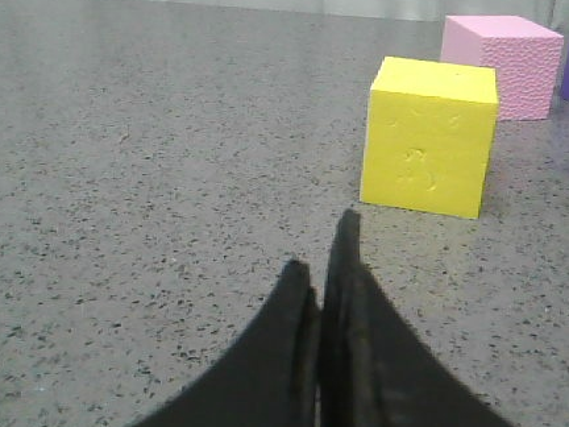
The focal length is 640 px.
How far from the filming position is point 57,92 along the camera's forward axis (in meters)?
0.459

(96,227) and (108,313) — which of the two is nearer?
(108,313)

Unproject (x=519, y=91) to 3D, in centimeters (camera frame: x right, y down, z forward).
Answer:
(16.3, -8.4, 43.3)

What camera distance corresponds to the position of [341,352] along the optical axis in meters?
0.098

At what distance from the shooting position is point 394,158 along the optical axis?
0.314 meters

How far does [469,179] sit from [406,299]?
0.272ft

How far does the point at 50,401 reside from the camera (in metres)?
0.212

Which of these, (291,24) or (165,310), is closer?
(165,310)

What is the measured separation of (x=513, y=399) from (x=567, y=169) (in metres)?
0.203

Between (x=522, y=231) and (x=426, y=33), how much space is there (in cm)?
41.1

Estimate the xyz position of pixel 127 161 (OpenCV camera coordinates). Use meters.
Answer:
(-0.087, -0.029, 0.366)

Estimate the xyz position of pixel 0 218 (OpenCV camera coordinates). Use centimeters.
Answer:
(-12.9, 0.1, 30.8)

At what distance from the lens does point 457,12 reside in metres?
0.716

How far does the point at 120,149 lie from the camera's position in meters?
0.380

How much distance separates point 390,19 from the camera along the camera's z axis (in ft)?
2.372

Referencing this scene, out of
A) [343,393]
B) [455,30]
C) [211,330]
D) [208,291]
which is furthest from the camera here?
[455,30]

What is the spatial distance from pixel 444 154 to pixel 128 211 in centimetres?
15.4

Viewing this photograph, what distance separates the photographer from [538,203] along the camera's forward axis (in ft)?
1.097

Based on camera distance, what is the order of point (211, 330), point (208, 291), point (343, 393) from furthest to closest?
point (208, 291), point (211, 330), point (343, 393)

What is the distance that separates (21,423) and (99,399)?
0.022 m

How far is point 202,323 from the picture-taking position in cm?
24.5

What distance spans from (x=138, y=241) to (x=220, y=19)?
0.450 meters

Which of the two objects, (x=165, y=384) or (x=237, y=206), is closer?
(x=165, y=384)
